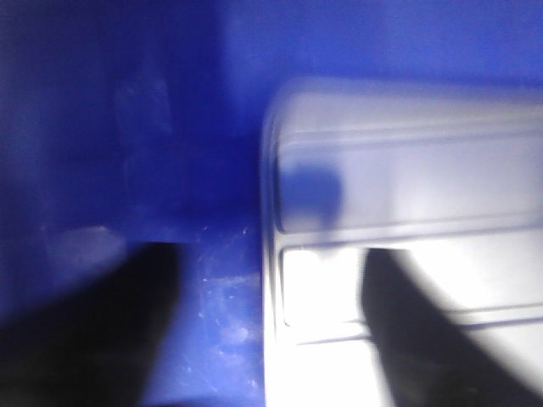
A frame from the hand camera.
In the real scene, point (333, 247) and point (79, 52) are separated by 5 inches, point to point.
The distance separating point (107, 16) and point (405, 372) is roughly 6 inches.
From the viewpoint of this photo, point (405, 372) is 3 inches away.
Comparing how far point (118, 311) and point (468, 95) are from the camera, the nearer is point (118, 311).
